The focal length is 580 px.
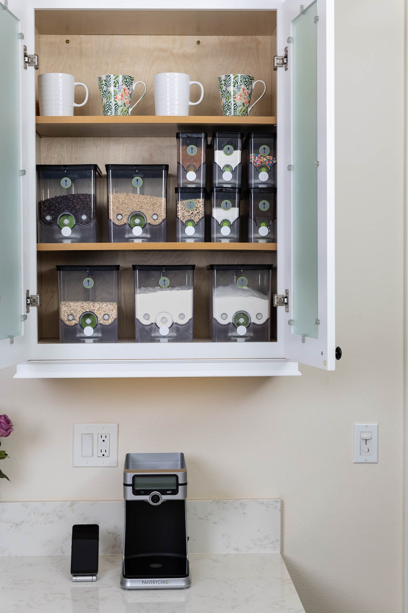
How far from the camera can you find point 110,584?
56.2 inches

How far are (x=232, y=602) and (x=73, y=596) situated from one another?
0.38 metres

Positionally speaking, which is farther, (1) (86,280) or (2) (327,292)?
(1) (86,280)

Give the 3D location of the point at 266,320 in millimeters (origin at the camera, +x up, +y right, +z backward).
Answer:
(-37, 162, -1518)

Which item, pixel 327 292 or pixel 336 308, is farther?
pixel 336 308

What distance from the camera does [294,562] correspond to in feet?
5.57

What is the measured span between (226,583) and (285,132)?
1.13 m

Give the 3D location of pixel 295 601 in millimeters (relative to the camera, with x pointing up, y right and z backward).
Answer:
(-691, 215, -1365)

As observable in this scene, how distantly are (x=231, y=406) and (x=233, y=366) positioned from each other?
0.26 m

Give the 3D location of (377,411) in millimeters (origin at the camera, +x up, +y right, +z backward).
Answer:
(-306, 508, -1715)

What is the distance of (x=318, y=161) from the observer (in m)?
1.29

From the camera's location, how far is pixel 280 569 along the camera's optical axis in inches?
61.0

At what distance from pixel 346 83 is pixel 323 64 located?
1.60 feet

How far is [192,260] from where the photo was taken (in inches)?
64.0

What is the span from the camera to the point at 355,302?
1.71m

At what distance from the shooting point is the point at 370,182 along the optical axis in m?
1.70

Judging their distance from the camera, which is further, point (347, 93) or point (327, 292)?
point (347, 93)

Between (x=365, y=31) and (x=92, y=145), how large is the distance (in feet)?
2.81

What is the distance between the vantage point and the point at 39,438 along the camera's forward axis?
5.43ft

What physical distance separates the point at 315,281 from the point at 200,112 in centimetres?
65

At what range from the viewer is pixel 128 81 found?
1487 mm
